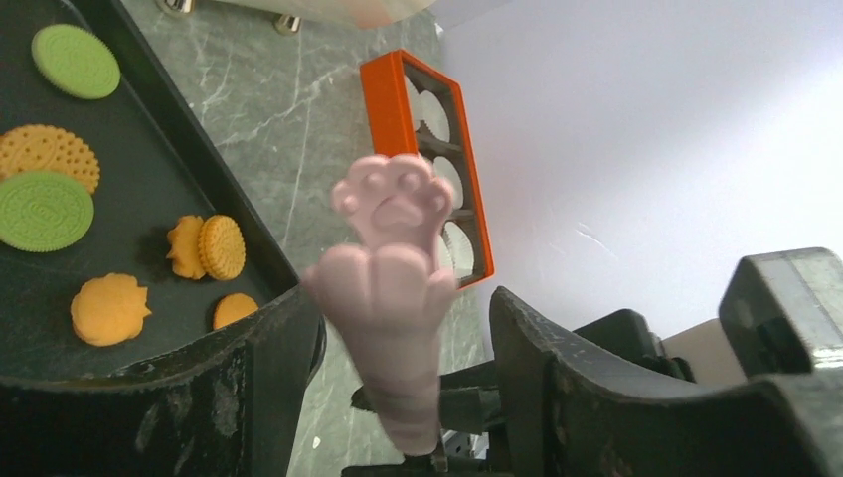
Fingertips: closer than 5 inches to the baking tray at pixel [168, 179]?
no
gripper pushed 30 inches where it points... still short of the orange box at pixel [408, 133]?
no
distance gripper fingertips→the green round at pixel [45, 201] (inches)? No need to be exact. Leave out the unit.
8
